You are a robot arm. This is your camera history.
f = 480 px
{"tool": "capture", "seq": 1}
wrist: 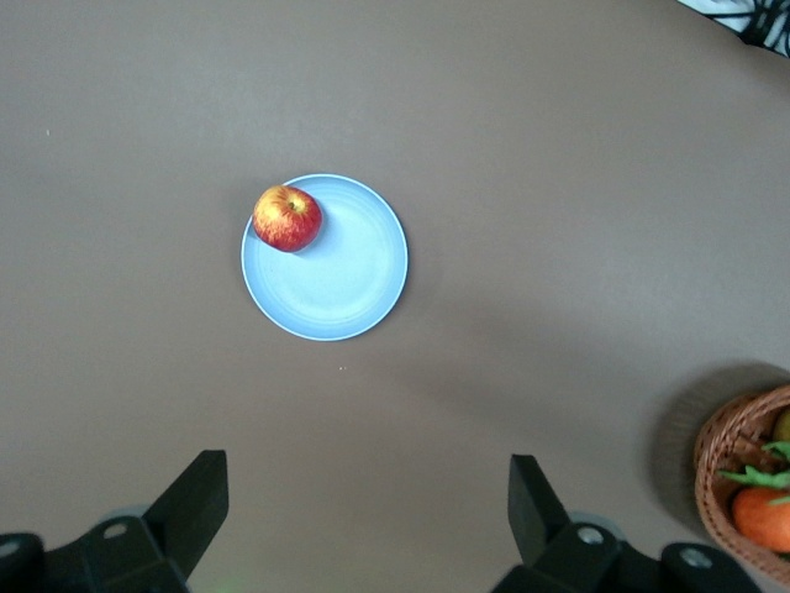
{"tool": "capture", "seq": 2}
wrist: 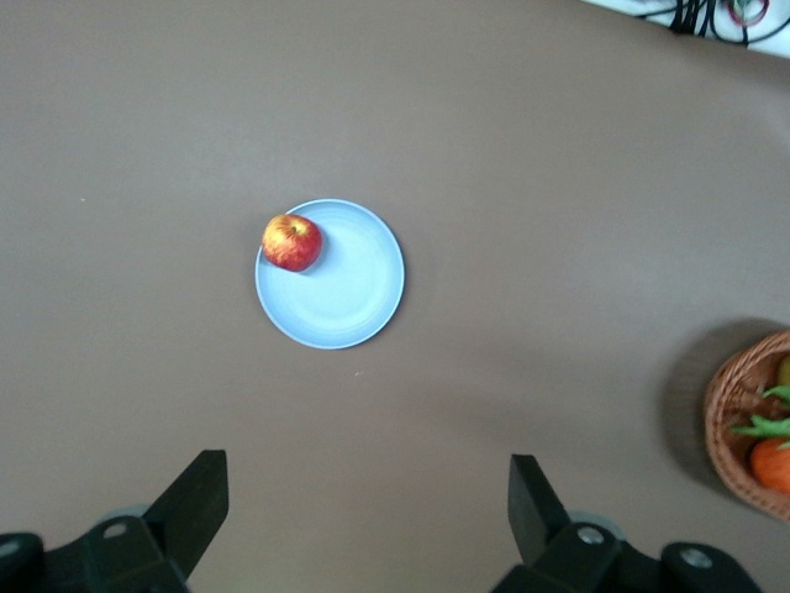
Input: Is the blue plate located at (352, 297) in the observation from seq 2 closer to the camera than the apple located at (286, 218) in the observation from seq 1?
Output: nope
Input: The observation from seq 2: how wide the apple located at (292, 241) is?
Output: ~7.4 centimeters
